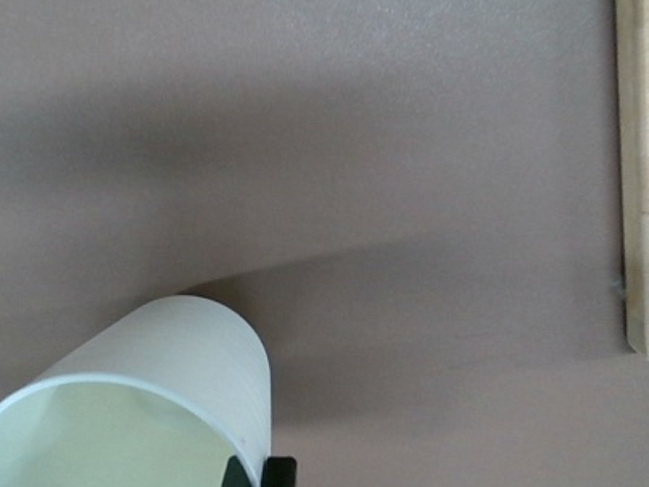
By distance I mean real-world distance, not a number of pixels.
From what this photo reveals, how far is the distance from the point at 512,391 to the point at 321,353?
7.2cm

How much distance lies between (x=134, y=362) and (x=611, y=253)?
0.162 m

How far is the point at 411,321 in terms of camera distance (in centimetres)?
22.1

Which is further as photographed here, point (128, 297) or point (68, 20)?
point (128, 297)

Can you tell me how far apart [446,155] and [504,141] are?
0.063ft

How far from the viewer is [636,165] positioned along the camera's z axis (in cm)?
19.8

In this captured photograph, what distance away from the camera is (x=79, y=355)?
155 millimetres

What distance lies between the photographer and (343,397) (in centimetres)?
22.9

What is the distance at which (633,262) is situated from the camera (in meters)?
0.210

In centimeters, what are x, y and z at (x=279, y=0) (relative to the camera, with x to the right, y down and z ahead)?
(-1.4, -7.4, 19.1)

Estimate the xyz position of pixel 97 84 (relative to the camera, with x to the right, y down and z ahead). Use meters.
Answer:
(-0.072, -0.050, 0.196)

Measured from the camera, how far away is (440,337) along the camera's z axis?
223 mm

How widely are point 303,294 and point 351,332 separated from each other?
0.074ft

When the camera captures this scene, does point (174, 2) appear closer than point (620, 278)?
Yes

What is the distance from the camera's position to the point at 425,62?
0.648ft

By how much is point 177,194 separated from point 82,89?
4.4 cm

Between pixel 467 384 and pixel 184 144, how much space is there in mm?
132

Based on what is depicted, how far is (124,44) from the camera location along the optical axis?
194mm

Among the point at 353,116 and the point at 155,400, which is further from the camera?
the point at 155,400

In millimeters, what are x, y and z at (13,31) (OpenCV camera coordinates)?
(-97, -66, 191)

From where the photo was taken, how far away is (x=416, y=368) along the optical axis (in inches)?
8.91
